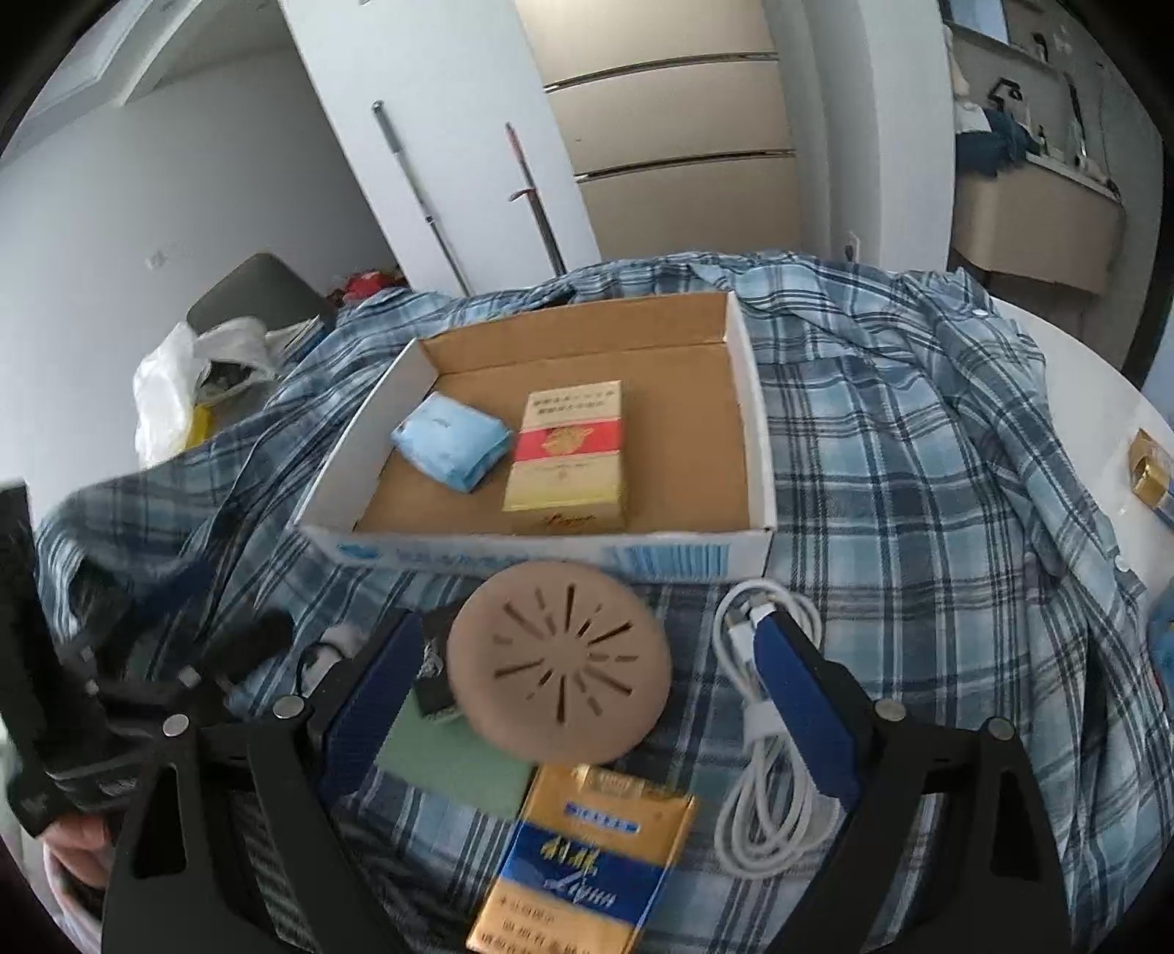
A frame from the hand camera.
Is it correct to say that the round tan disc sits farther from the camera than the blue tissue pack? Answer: no
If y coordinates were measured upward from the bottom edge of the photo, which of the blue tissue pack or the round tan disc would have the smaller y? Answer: the round tan disc
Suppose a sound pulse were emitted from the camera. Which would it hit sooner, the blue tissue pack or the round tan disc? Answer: the round tan disc
